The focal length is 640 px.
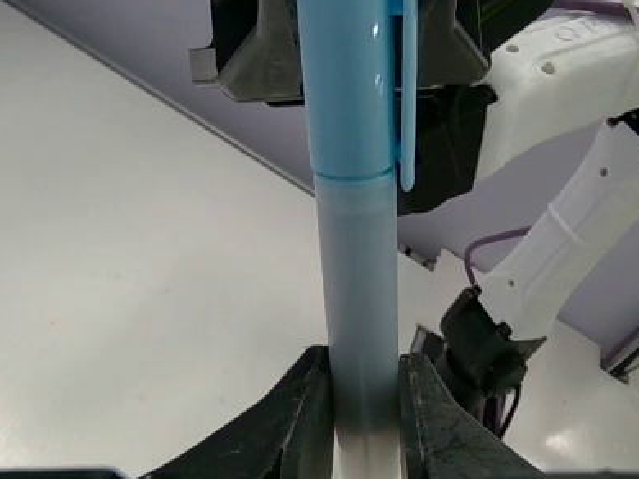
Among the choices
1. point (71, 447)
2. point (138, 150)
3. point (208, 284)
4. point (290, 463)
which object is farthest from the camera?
point (138, 150)

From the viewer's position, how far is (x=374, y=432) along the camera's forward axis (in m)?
0.128

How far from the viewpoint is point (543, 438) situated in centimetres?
67.6

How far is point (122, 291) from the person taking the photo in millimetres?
586

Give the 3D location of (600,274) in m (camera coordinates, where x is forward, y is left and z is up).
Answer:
(0.833, -0.382, -0.047)

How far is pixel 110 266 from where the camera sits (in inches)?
23.74

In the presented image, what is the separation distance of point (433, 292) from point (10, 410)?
49.8cm

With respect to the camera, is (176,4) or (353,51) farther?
(176,4)

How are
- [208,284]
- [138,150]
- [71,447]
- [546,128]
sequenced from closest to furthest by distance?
[546,128] → [71,447] → [208,284] → [138,150]

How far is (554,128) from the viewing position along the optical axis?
35.0 centimetres

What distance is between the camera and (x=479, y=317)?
557 millimetres

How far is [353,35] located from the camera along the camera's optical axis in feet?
0.303

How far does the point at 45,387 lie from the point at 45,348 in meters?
0.036

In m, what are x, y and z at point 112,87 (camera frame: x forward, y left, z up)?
(0.833, 0.251, 0.183)

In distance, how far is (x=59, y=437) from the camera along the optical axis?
1.495 feet

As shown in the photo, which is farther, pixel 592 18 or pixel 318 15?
pixel 592 18

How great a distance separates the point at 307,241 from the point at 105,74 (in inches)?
13.19

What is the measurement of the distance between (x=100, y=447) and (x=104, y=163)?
34.4 cm

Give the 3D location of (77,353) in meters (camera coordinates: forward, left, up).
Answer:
(0.515, 0.186, -0.089)

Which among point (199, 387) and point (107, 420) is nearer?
point (107, 420)

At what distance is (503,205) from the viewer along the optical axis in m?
0.839

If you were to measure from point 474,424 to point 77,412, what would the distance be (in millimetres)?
444

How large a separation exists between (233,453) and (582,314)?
87.2 cm
